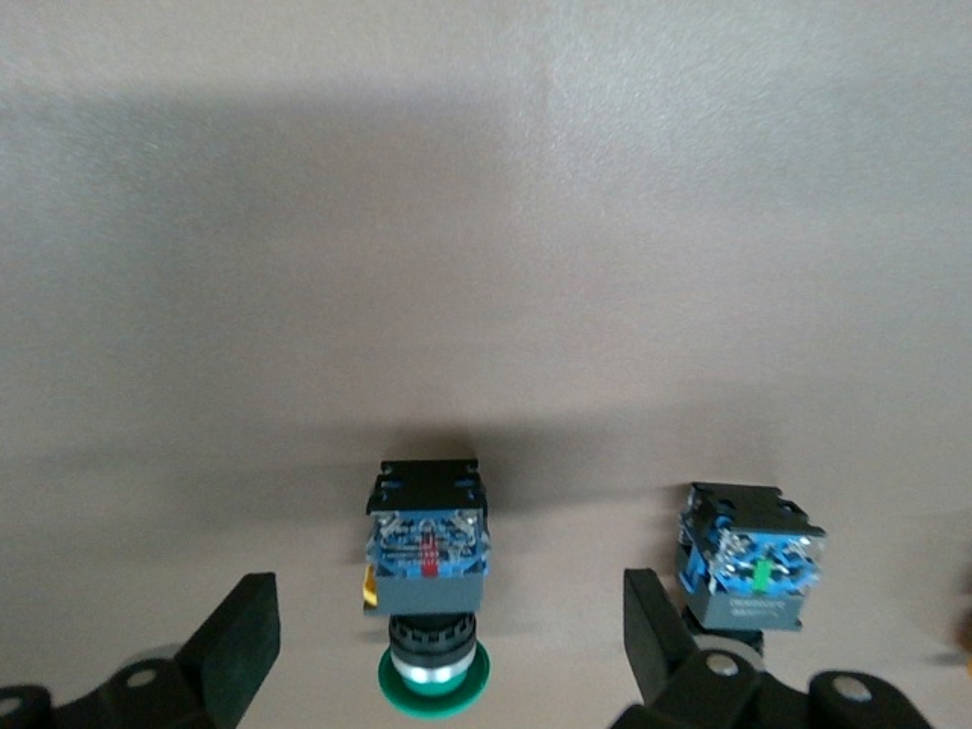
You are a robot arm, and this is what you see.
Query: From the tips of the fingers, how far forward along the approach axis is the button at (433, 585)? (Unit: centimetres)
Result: 1.2 cm
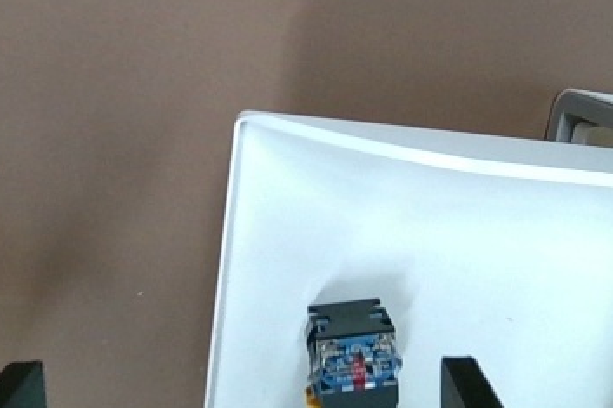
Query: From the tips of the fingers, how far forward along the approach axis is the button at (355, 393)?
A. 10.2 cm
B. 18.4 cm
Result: A
